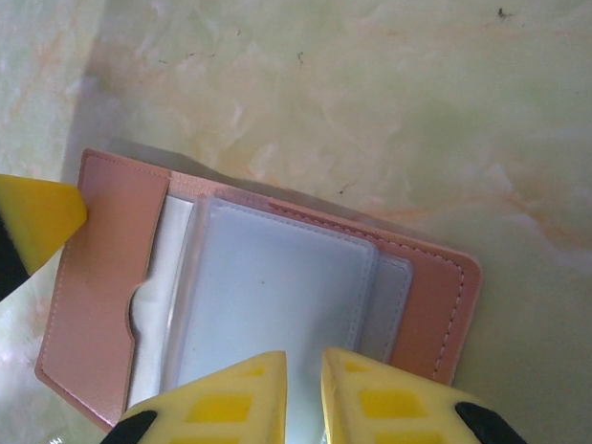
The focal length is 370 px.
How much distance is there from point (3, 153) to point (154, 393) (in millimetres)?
202

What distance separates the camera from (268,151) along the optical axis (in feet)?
0.379

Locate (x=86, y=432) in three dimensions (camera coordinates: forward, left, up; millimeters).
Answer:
(173, 98, -98)

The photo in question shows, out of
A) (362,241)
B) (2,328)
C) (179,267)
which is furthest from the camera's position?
(2,328)

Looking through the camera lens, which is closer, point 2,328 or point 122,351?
point 122,351

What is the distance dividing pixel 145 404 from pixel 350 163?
0.072m

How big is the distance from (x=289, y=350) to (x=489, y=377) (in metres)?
0.050

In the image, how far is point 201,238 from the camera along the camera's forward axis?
0.123 m

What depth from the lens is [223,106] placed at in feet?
0.418

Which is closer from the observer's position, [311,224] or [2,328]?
[311,224]

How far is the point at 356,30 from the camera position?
100 millimetres

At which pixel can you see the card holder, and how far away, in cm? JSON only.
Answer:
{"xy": [99, 297], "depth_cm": 15.1}

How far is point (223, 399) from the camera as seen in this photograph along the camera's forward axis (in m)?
0.072

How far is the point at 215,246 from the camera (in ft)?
0.392

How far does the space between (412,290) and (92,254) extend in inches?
5.08

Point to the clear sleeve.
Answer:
[277, 297]

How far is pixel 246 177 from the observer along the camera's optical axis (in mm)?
121

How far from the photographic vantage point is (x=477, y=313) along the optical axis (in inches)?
3.20

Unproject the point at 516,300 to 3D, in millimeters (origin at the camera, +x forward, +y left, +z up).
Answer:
(77, -46, -17)
